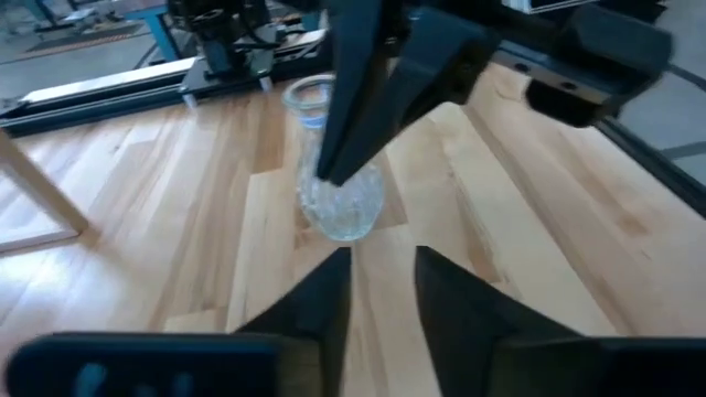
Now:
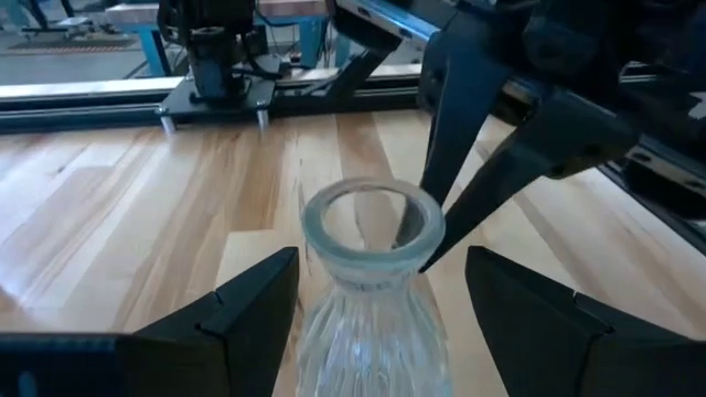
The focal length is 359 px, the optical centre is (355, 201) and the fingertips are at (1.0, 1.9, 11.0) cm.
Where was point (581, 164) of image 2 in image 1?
[469, 75]
